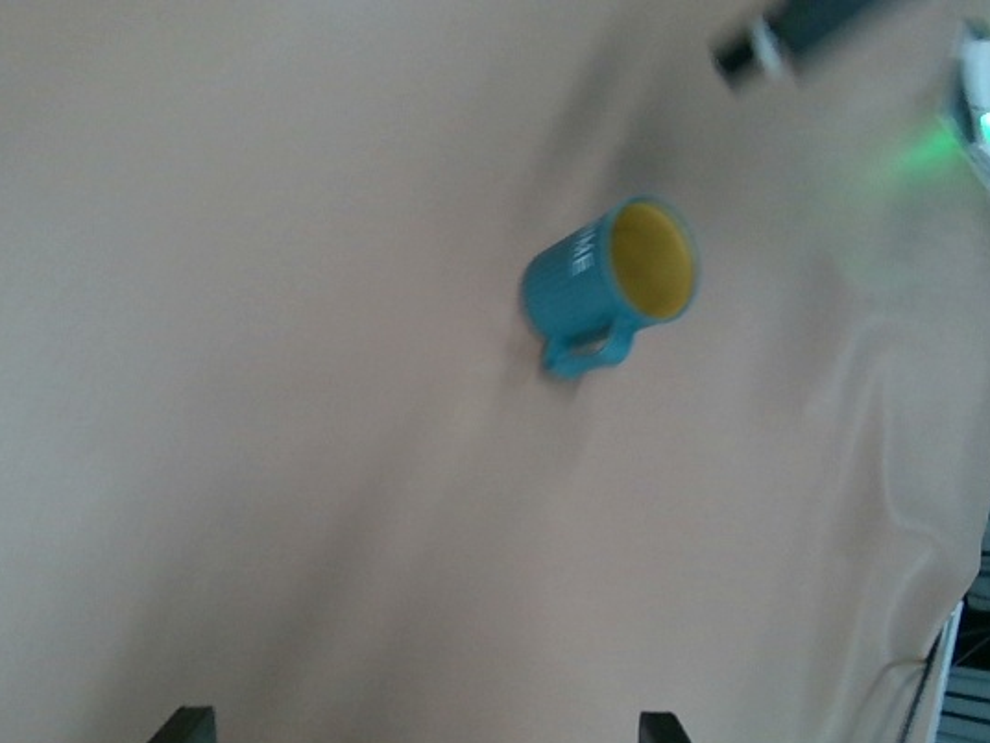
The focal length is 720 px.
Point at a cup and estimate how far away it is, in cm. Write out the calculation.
Pixel: (619, 278)
Endpoints: (538, 334), (692, 239)
Apparent span = sqrt((692 - 538)^2 + (334 - 239)^2) = 181 px
Real span ≈ 12.0 cm
Depth = focal length * real span / apparent span = 720 * 12.0 / 181 = 47.7 cm
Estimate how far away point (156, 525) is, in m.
0.379
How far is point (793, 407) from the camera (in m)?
0.660
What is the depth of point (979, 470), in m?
0.828
